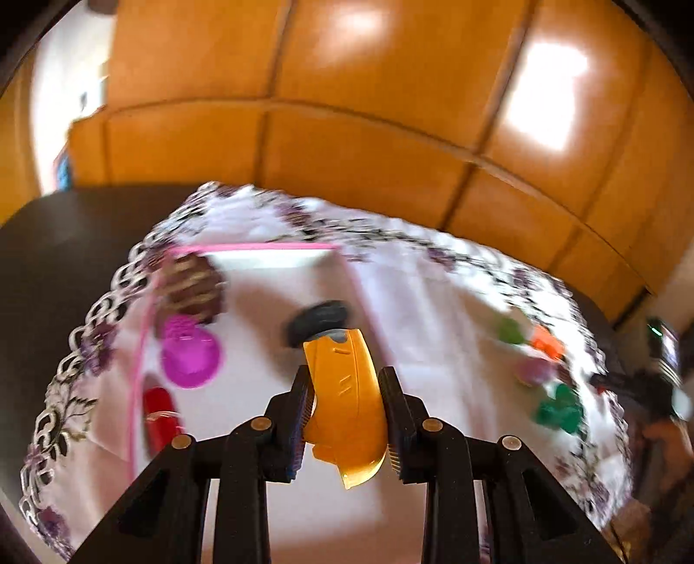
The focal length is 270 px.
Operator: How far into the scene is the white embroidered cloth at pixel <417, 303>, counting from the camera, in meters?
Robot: Approx. 0.308 meters
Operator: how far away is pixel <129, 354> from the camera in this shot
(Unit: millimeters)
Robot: Approx. 173 millimeters
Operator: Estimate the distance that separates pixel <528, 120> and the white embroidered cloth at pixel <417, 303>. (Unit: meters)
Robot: Approx. 0.440 meters
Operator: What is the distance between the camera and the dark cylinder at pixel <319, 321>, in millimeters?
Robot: Approx. 181 millimeters
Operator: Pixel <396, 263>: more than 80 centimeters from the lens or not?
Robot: No
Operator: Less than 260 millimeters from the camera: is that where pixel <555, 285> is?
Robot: No
